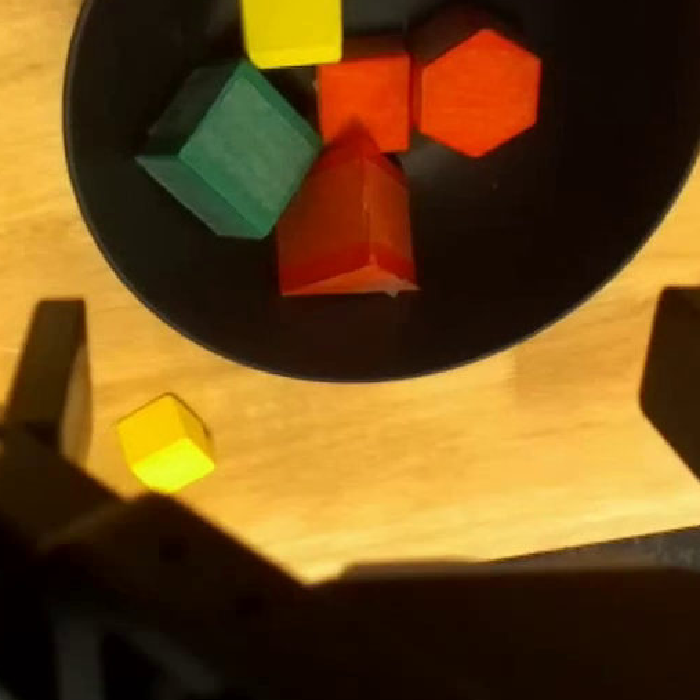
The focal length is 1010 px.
> Looking from the camera, on which side of the green block near [246, 148] would you fail to find the red hexagonal block near [477, 94], right or left?
left
> Which side, left or right, should the arm veer to deliberately nudge the red hexagonal block near [477, 94]?
right
> If you trim the photo inward from its right edge, which gets cut off first, the red cube near [365, 100] or the green block near [246, 148]?
the red cube
